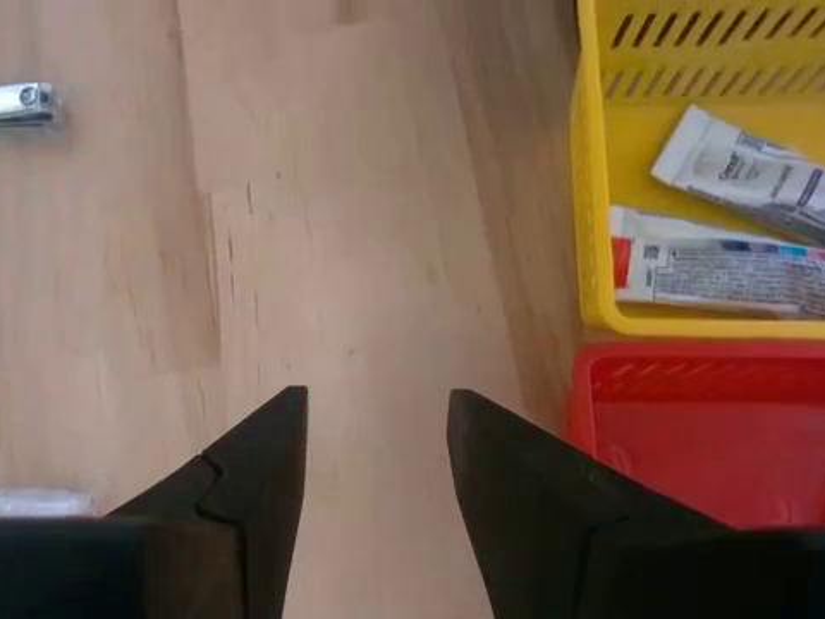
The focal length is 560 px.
**Which direction, right or left, would you tug the yellow basket at pixel (753, 104) to get it nearer the middle of the image?
(a) left
(b) right**
(a) left

**Which side of the photo is the yellow basket at pixel (753, 104) on, left or right?
(a) right
(b) left**
(a) right

